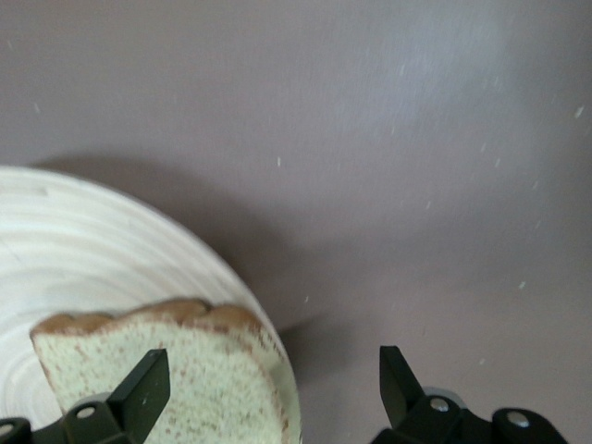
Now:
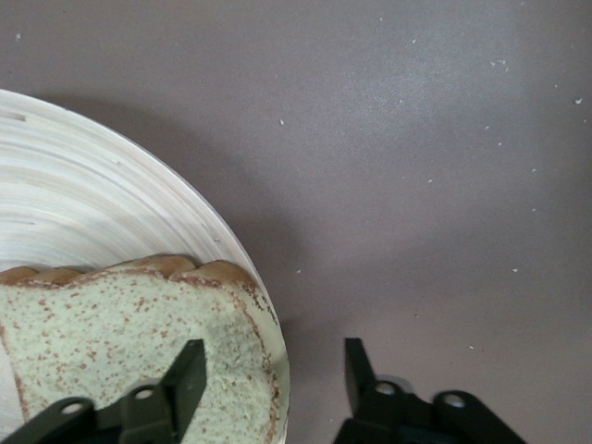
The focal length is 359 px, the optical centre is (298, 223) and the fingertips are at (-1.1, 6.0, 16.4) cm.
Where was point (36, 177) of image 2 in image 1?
[62, 238]
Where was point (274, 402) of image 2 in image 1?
[284, 433]
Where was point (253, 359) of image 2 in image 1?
[262, 395]
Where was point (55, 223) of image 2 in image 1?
[82, 275]
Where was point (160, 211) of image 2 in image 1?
[171, 262]
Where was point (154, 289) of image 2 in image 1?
[171, 334]
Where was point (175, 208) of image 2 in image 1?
[183, 259]
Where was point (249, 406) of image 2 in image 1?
[262, 436]
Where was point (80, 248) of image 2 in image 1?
[105, 294]
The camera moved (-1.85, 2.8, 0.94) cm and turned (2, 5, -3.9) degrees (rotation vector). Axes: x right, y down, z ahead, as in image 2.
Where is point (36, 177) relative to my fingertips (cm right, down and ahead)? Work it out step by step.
Same point in image 1: (62, 238)
Lens distortion: small
Without the rotation = (62, 238) rotated by (-2, -5, 3.9) degrees = (13, 234)
Disparity in y = 234 - 177 = 57 px
Pixels from centre = 234 - 223 = 11 px
Depth = (focal length * move down - pixels from centre * move ahead) / disparity = (359 * 2.8 - 11 * 0.94) / 57 = (1005.2 - 10.34) / 57 = 994.86 / 57 = 17.5 cm
Right of the camera = (x - centre x) * depth / focal length = (36 - 298) * 17.5 / 359 = -12.8 cm
Down from the camera = (y - centre y) * depth / focal length = (177 - 223) * 17.5 / 359 = -2.2 cm
From the fingertips = (right, down, depth) - fingertips = (-12.8, -2.2, 17.5) - (-1.1, 6.0, 16.4) = (-11.7, -8.2, 1.1) cm
Between the fingers? no
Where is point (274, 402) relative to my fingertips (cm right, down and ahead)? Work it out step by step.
Same point in image 1: (284, 433)
Lens distortion: small
Without the rotation = (284, 433) rotated by (-2, -5, 3.9) degrees = (237, 450)
Disparity in y = 450 - 402 = 48 px
Pixels from centre = 450 - 223 = 227 px
Depth = (focal length * move down - pixels from centre * move ahead) / disparity = (359 * 2.8 - 227 * 0.94) / 48 = (1005.2 - 213.38) / 48 = 791.82 / 48 = 16.5 cm
Right of the camera = (x - centre x) * depth / focal length = (274 - 298) * 16.5 / 359 = -1.1 cm
Down from the camera = (y - centre y) * depth / focal length = (402 - 223) * 16.5 / 359 = 8.2 cm
From the fingertips = (right, down, depth) - fingertips = (-1.1, 8.2, 16.5) - (-1.1, 6.0, 16.4) = (0.0, 2.2, 0.1) cm
Between the fingers? no
